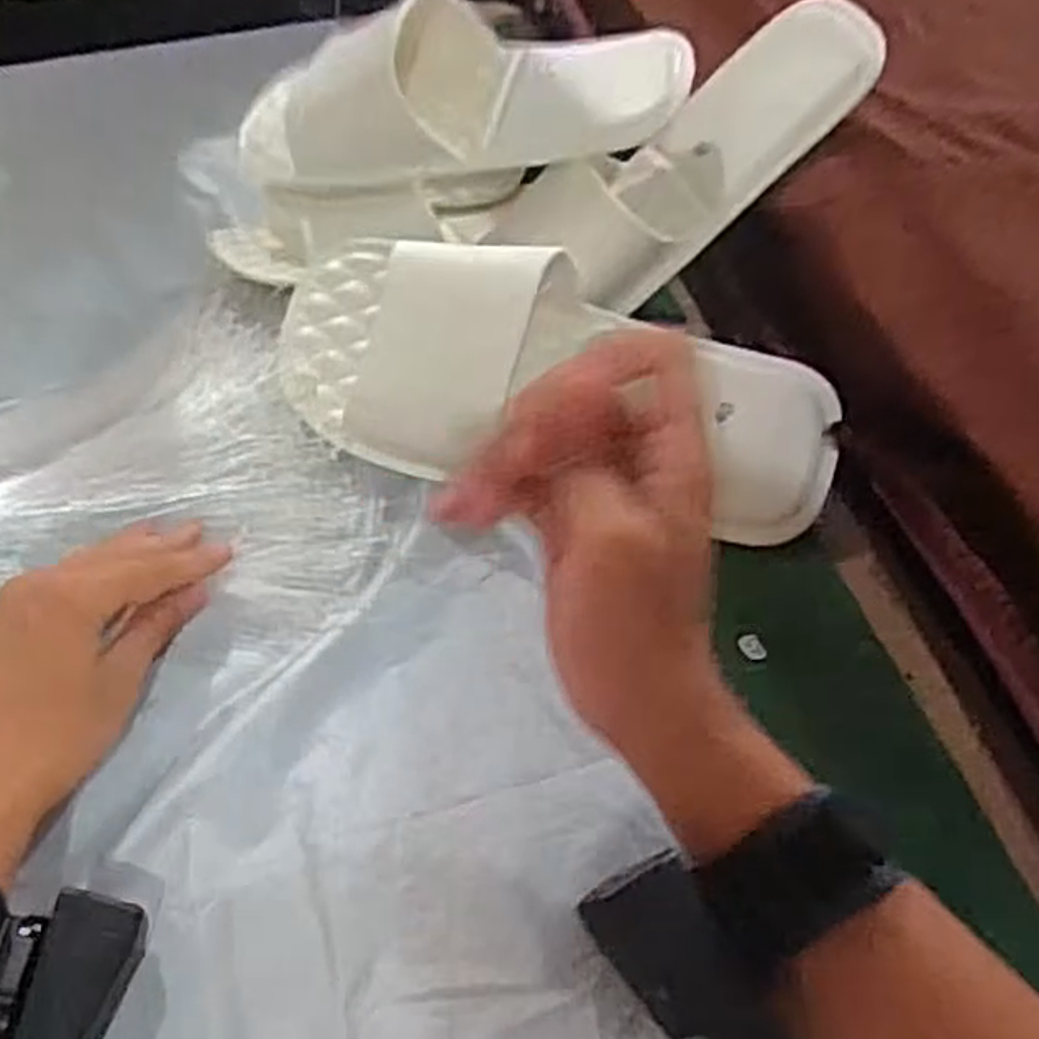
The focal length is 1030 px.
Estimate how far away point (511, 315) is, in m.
0.45
